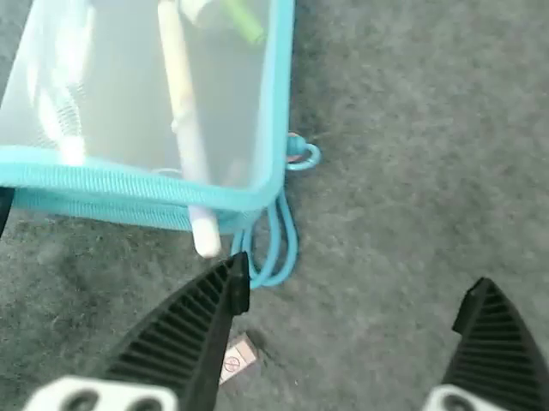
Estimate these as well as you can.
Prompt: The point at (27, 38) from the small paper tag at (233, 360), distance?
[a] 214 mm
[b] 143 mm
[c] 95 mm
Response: a

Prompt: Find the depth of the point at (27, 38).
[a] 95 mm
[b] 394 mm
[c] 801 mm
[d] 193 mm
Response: d

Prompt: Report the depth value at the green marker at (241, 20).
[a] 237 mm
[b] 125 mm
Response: a

